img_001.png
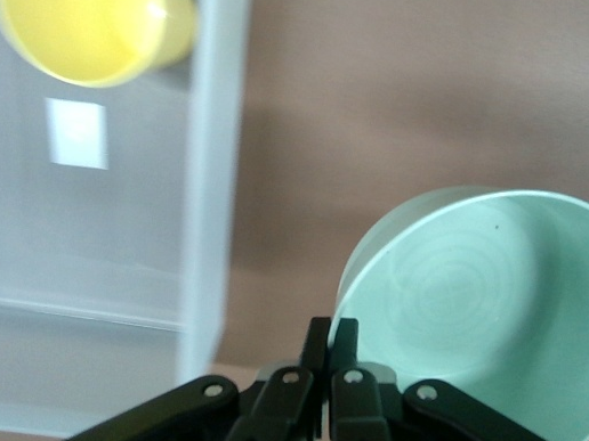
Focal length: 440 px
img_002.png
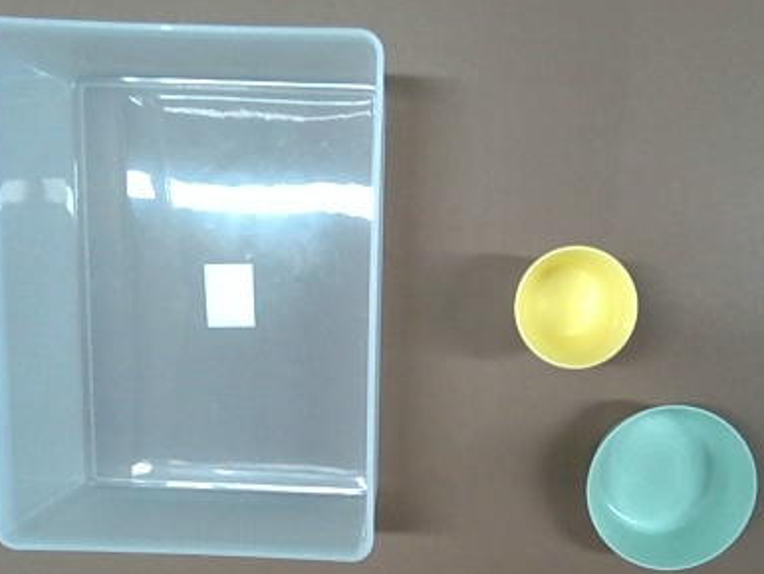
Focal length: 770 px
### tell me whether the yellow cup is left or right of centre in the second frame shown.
right

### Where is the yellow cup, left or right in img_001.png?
left

